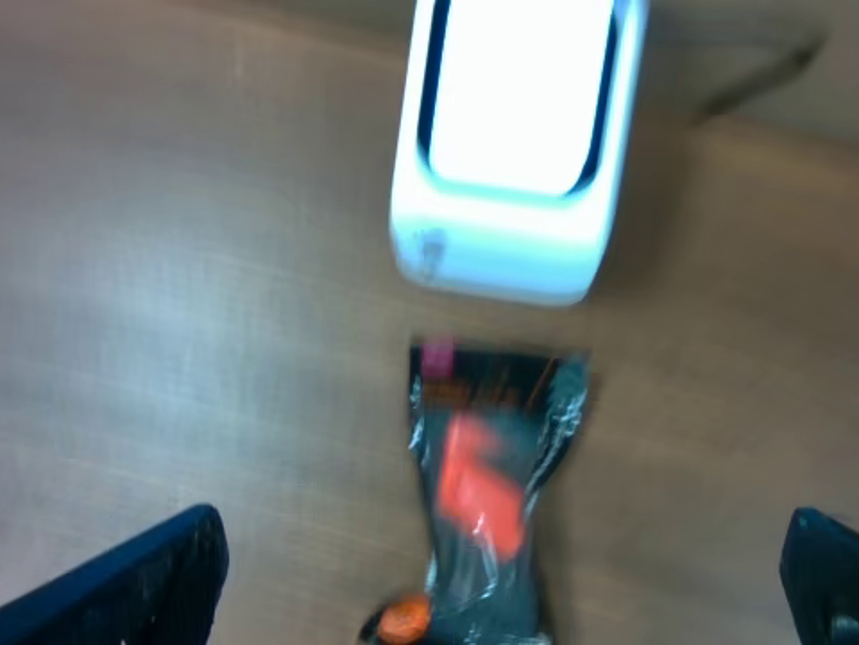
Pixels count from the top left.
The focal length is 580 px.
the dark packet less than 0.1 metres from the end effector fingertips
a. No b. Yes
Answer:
a
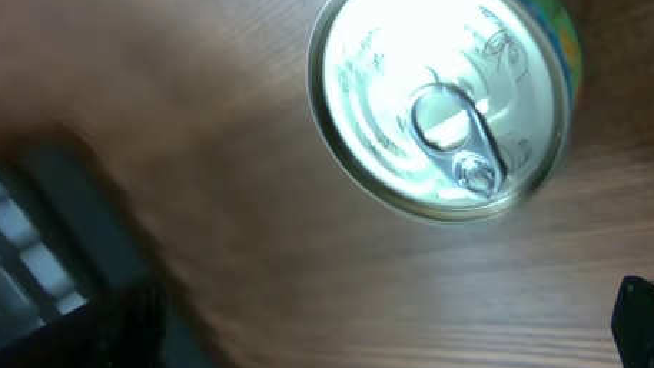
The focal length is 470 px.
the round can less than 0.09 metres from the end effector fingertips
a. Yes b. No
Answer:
a
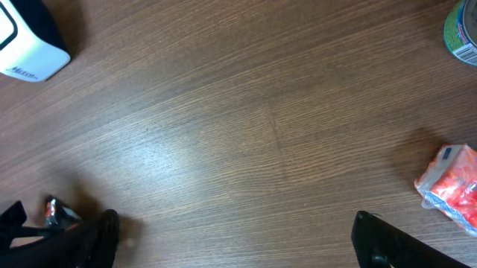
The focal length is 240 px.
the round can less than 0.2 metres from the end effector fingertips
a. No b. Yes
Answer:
a
